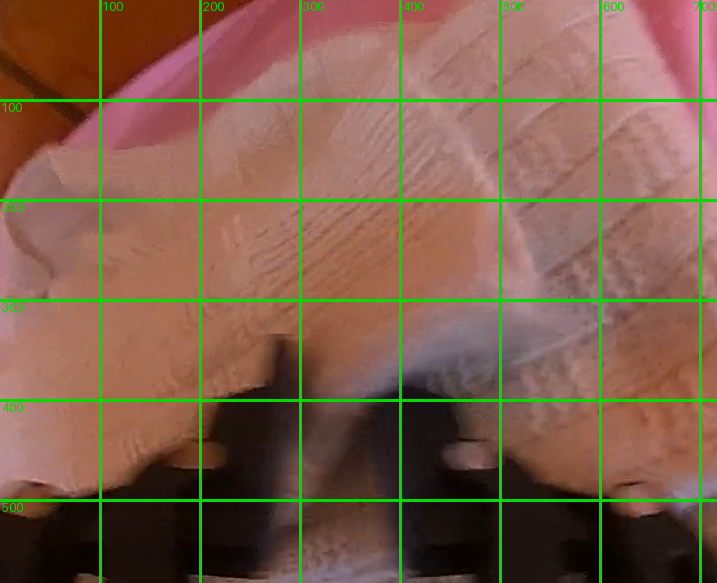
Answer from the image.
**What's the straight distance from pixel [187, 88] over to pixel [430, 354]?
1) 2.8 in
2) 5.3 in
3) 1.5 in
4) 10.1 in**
4

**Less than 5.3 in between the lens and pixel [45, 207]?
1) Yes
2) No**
2

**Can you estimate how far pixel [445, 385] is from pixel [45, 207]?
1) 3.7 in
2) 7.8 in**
2

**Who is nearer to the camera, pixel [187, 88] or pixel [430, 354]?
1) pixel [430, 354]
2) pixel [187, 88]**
1

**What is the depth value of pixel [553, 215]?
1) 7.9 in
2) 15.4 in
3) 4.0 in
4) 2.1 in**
3

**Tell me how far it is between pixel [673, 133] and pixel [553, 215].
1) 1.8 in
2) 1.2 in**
2

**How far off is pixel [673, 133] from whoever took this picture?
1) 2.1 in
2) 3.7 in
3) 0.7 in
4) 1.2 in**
2

